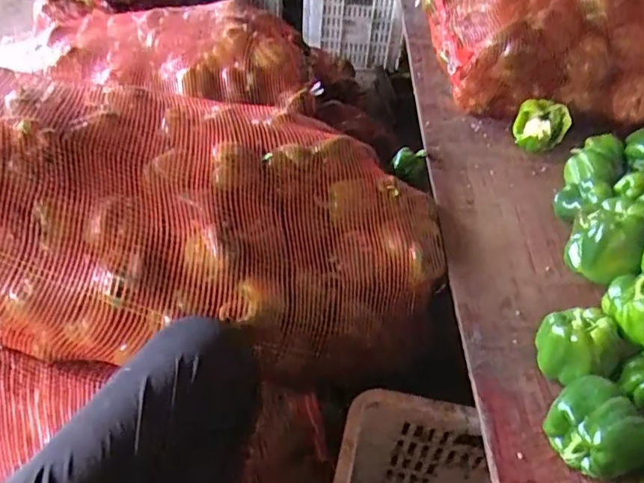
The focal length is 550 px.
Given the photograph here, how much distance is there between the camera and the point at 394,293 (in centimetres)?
71.3

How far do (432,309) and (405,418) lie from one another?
5.64 inches

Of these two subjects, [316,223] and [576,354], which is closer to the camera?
[576,354]

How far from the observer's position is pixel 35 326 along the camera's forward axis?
609 millimetres

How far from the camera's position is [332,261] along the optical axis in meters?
0.70

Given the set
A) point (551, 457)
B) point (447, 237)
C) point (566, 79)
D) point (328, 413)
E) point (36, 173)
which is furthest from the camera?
point (566, 79)

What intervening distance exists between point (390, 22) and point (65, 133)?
154.6 cm

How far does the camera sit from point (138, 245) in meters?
0.59

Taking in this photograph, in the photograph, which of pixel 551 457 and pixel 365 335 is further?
pixel 365 335

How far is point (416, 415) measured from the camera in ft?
2.10

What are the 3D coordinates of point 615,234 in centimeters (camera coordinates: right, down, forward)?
(34.2, -0.8, 64.0)

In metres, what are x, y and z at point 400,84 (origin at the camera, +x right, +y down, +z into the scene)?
(0.236, -0.473, 1.648)

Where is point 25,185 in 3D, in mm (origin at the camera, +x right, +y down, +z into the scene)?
(-319, -61, 592)

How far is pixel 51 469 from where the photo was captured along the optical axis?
0.44 metres

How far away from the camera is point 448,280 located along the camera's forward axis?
71.3 cm

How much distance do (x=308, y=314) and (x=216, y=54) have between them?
0.61m

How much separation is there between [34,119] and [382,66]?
1609 mm

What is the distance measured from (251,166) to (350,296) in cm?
20.9

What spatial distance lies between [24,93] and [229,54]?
0.49m

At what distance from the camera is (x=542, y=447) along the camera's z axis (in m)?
0.54

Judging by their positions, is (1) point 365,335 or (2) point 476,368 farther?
(1) point 365,335

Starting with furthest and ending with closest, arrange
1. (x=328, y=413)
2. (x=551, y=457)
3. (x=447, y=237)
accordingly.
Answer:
(x=447, y=237) > (x=328, y=413) > (x=551, y=457)

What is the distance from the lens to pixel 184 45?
1030mm
